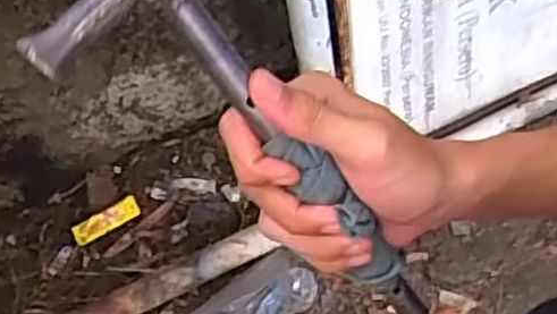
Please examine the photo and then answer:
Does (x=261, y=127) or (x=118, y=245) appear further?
(x=118, y=245)

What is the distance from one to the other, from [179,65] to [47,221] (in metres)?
0.395

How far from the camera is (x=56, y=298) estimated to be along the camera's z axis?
1.413 metres

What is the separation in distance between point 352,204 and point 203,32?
105 millimetres

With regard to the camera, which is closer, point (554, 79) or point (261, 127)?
point (261, 127)

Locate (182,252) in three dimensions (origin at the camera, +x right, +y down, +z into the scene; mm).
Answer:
(-174, 173, 1426)

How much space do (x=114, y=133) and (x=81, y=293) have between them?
291 millimetres

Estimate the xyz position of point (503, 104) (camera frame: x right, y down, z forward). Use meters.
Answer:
(0.434, -0.101, 1.471)

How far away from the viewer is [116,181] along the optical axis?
1.468 m

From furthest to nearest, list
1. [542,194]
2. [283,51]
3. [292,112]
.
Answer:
1. [283,51]
2. [542,194]
3. [292,112]

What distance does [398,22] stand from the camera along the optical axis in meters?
1.234

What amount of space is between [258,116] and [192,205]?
1.153 m

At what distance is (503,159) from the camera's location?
0.392 m

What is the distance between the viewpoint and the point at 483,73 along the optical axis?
1402 millimetres

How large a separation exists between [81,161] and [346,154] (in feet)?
3.817

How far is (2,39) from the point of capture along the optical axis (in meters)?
1.102

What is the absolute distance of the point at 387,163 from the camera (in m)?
0.335

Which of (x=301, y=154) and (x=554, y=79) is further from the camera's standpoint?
(x=554, y=79)

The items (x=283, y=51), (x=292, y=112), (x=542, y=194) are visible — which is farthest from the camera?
(x=283, y=51)

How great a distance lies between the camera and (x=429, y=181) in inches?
13.81

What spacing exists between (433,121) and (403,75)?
0.495 ft

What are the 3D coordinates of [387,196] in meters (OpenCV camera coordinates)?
(0.049, 0.018, 0.347)

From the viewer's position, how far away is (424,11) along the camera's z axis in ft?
4.082
